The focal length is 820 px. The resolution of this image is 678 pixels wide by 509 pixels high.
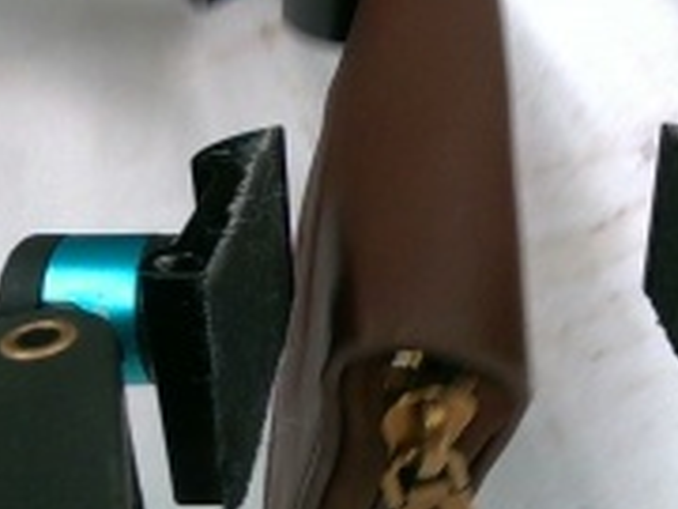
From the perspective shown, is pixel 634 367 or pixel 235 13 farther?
pixel 235 13

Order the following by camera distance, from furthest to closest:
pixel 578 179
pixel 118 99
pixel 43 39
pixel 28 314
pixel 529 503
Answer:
pixel 43 39 → pixel 118 99 → pixel 578 179 → pixel 529 503 → pixel 28 314

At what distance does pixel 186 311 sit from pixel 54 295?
15mm

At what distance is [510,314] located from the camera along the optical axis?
3.56 inches

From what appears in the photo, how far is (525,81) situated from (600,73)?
0.072 ft

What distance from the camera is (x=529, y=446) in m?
0.169

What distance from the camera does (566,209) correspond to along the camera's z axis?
206mm

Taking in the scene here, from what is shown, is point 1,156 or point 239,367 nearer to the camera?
point 239,367

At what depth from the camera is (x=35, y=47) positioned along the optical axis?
300 mm

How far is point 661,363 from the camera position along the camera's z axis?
0.570 ft

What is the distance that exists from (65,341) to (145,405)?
0.127 meters

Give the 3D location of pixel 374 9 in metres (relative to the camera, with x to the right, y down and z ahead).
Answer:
(0.006, -0.043, 0.142)

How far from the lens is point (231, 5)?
0.962 ft

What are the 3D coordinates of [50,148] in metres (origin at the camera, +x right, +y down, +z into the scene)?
(-0.089, -0.033, 0.262)

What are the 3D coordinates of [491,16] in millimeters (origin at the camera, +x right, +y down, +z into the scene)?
(27, -41, 140)

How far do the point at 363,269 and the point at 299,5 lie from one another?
80 millimetres

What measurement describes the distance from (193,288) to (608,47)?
0.202 m

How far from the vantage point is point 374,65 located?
0.418 ft

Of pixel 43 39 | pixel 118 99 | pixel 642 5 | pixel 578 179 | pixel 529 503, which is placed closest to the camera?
pixel 529 503

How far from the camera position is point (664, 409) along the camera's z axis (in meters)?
0.167

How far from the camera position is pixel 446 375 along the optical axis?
3.47 inches

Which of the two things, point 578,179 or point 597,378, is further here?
point 578,179
